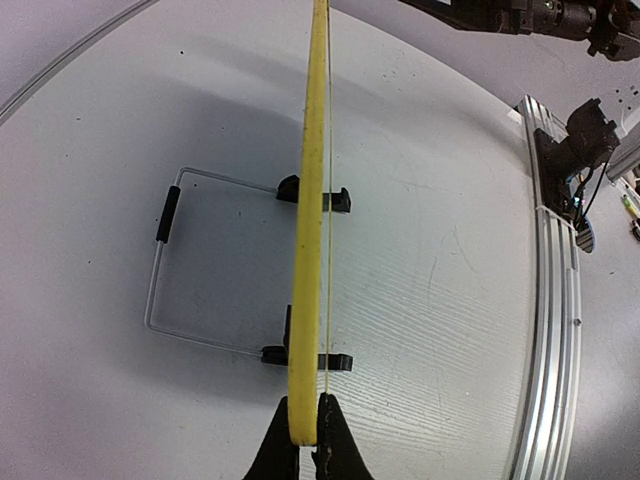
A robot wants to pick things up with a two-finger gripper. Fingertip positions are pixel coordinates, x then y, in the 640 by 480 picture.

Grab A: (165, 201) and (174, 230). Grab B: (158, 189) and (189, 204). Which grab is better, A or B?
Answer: B

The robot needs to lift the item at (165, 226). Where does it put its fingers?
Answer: [[153, 212], [186, 218]]

